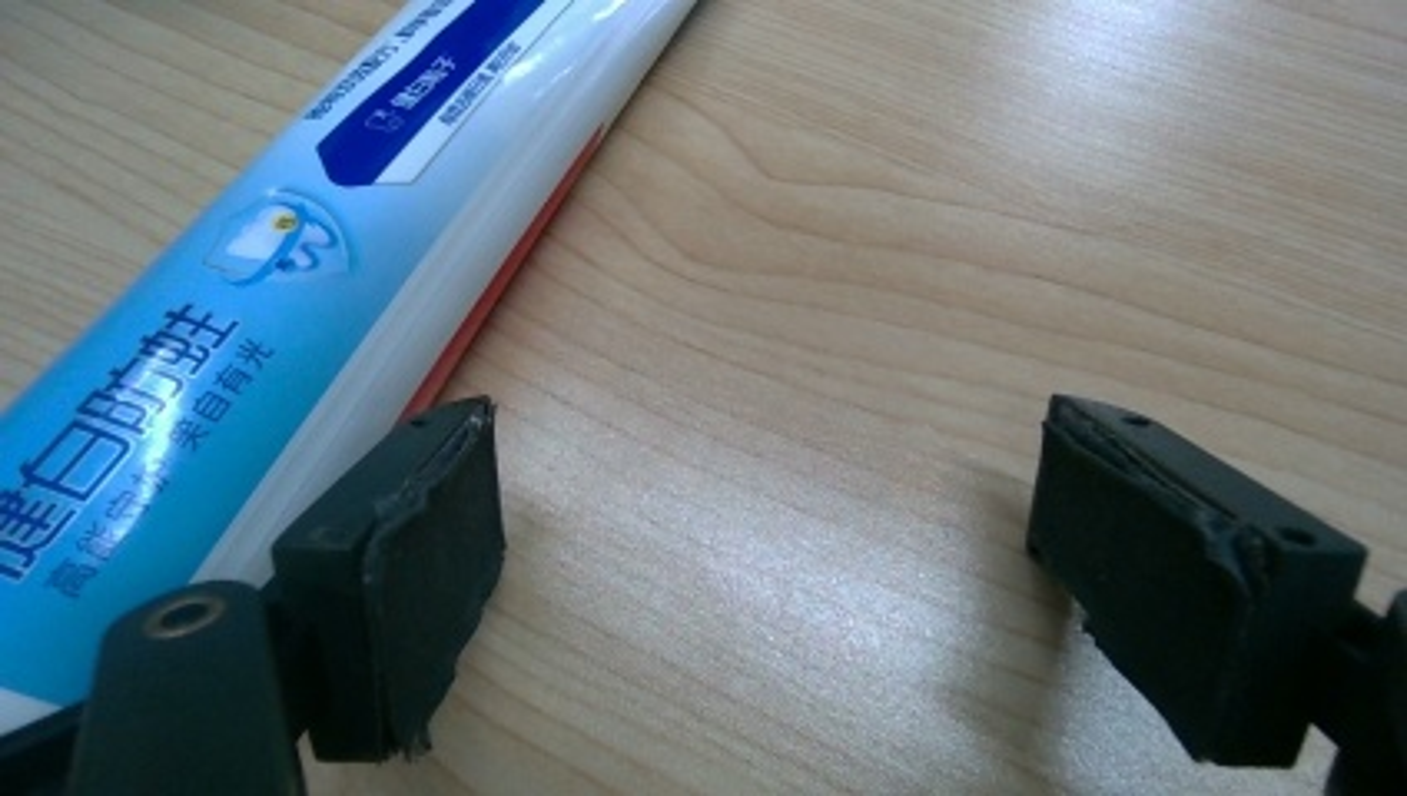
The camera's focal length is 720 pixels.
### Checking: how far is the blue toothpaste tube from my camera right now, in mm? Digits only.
90

